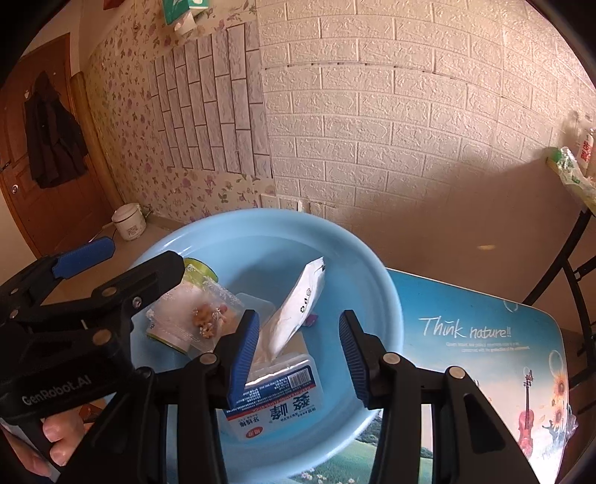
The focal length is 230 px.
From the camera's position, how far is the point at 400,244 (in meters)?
0.740

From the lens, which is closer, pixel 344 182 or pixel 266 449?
pixel 266 449

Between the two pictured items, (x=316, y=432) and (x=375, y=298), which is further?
(x=375, y=298)

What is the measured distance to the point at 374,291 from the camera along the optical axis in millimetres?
168

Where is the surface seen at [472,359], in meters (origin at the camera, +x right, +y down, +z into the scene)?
(0.202, 0.121, 0.186)

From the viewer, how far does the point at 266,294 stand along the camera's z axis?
0.273 m

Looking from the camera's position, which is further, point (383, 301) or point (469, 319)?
point (469, 319)

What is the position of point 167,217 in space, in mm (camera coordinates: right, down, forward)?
(-876, -251, 1327)

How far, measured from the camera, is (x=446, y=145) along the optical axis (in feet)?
1.514

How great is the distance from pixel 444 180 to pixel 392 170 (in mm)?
159

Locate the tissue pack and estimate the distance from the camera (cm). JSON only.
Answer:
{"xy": [275, 394], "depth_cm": 13.4}

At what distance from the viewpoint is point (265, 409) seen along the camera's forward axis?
129mm

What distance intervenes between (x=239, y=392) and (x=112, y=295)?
6.0 cm

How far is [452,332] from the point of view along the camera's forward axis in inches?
8.56

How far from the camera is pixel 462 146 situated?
1.444 ft

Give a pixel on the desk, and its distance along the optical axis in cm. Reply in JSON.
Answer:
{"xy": [484, 335], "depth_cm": 20.5}

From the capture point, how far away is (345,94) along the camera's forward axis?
49.4 cm

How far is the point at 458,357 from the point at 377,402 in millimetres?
212

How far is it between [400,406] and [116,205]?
2.228 metres
